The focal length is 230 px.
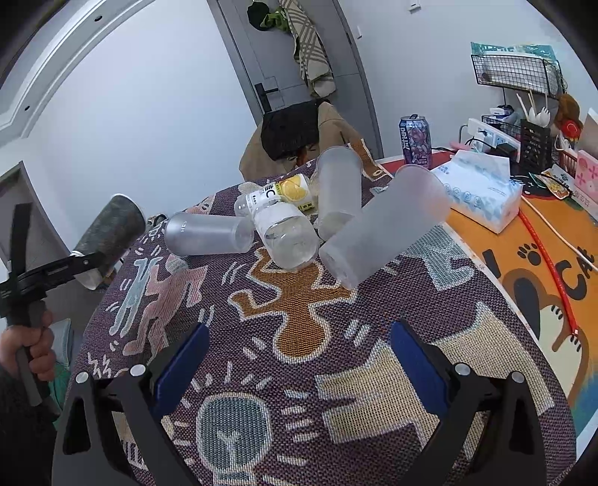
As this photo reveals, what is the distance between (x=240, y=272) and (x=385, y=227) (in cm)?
20.7

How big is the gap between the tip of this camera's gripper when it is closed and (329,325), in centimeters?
9.8

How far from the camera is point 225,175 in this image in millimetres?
1677

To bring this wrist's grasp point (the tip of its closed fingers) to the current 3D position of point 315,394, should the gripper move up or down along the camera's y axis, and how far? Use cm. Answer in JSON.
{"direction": "down", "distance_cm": 7.9}

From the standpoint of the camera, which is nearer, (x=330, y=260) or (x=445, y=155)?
(x=330, y=260)

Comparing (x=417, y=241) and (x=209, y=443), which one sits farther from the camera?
(x=417, y=241)

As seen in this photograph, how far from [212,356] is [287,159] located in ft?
2.972

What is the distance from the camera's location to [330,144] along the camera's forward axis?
0.774 metres

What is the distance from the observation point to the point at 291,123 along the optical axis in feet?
2.784

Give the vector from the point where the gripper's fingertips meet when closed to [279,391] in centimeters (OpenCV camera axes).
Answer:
(-1.8, 8.2, 4.6)

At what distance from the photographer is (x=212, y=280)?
0.330 m

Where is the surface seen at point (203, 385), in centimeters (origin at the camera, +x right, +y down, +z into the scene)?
(-9.9, 13.4, 19.5)

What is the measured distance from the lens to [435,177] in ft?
0.706

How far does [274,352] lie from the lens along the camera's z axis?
0.210 metres

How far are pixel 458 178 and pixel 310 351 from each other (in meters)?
0.306

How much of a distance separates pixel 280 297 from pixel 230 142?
5.342ft

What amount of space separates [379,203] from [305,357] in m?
0.174

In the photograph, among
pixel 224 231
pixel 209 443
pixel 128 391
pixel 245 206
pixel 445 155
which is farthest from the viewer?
pixel 445 155

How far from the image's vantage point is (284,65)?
1206mm

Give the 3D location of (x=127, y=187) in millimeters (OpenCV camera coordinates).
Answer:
(-1509, -603, 1537)

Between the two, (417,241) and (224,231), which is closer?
(417,241)

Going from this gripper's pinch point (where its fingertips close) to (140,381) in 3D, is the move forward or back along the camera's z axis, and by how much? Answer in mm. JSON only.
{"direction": "back", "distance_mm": 71}

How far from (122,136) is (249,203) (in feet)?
6.124

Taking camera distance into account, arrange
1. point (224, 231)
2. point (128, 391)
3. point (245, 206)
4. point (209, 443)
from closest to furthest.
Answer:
point (128, 391), point (209, 443), point (224, 231), point (245, 206)

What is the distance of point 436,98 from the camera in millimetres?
753

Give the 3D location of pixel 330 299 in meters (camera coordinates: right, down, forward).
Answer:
(0.033, 0.046, 0.241)

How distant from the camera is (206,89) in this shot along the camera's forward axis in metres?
1.240
